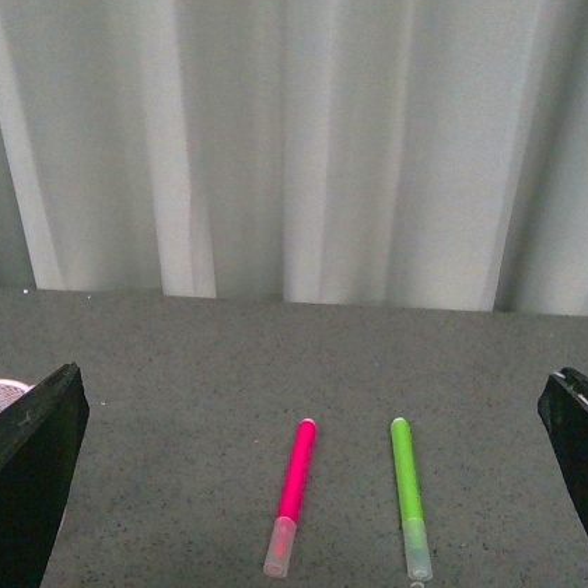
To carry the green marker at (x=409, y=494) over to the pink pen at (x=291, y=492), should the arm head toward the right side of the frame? No
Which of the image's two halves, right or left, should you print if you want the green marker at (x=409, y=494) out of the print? Left
